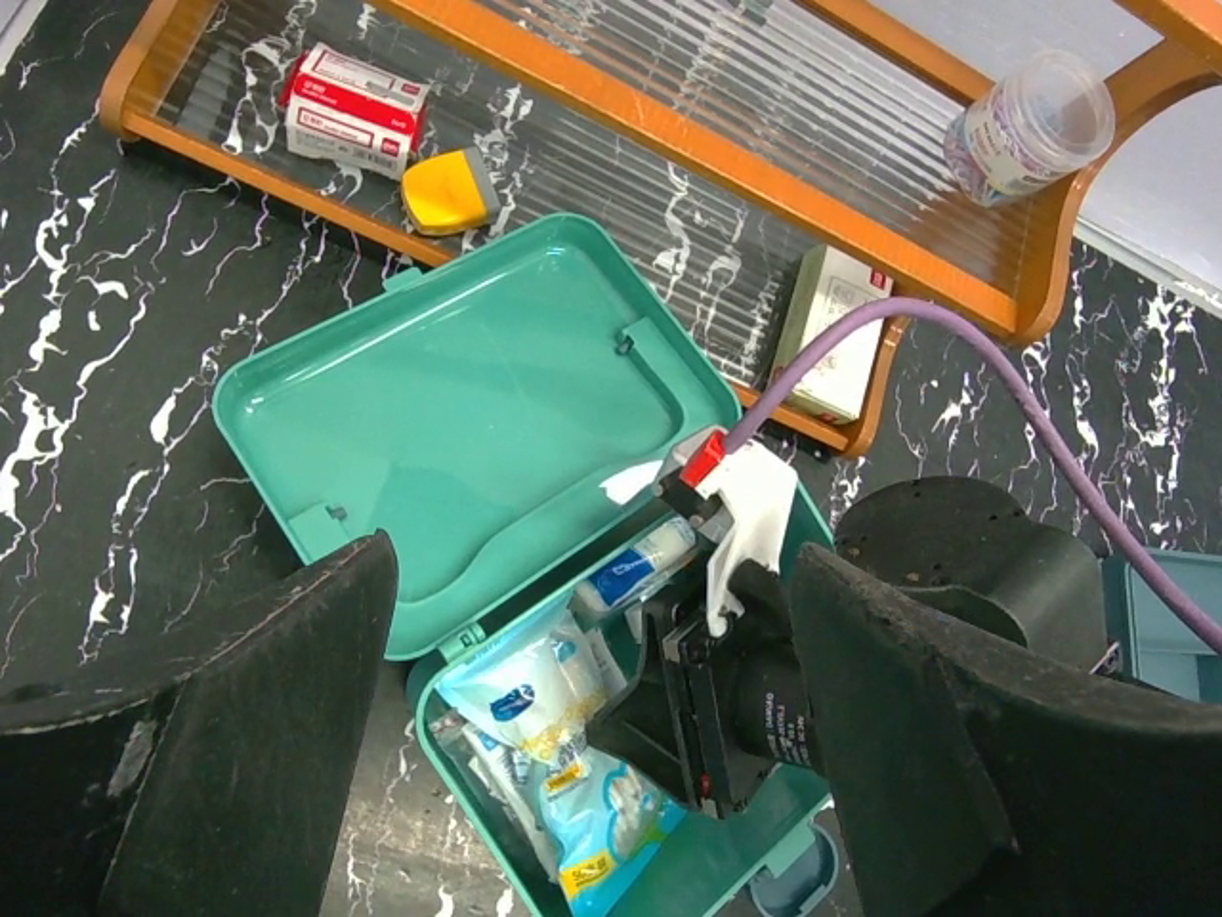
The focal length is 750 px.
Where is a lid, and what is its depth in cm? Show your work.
Pixel: (455, 415)
Opposite edges: (290, 538), (652, 289)
Size in pixels = √((652 - 290)² + (538 - 289)²) = 439 px
Real size ≈ 21.7 cm
Distance = focal length · real size / size in pixels = 750 · 21.7 / 439 = 37.1 cm
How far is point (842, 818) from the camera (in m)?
0.116
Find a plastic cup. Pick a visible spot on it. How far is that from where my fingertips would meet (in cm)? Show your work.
Where the fingertips would meet: pixel (588, 558), depth ≈ 14.9 cm
Plastic cup: pixel (1041, 125), depth ≈ 35.8 cm
Forward = object depth - fingertip depth = 35.8 - 14.9 = 20.9 cm
Right of the fingertips ≈ 21.7 cm
Down from the fingertips ≈ -18.3 cm
Distance = √(forward² + right² + down²) = √(20.9² + 21.7² + (-18.3)²) = 35.3 cm
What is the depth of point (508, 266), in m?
0.399
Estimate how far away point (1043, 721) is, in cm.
6.4
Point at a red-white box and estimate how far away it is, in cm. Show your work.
Pixel: (354, 113)
Opposite edges: (285, 89), (419, 141)
Size in pixels = √((419 - 285)² + (141 - 89)²) = 144 px
Real size ≈ 7.7 cm
Distance = focal length · real size / size in pixels = 750 · 7.7 / 144 = 40.1 cm
